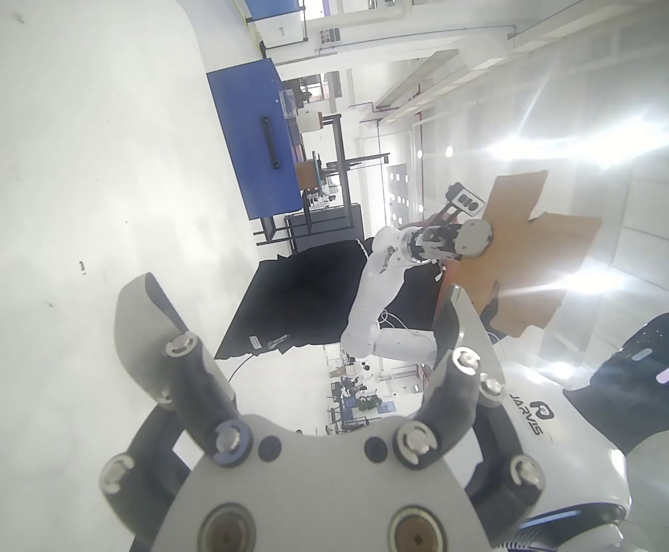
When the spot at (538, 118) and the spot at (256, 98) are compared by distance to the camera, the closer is the spot at (256, 98).
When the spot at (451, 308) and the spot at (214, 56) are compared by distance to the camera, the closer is the spot at (451, 308).
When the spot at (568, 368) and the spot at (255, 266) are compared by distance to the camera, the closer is the spot at (255, 266).
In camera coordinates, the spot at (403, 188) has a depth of 22.1 feet.
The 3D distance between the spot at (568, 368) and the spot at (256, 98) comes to 20.7 feet.
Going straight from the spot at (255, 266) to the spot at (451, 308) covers 2.1 feet.
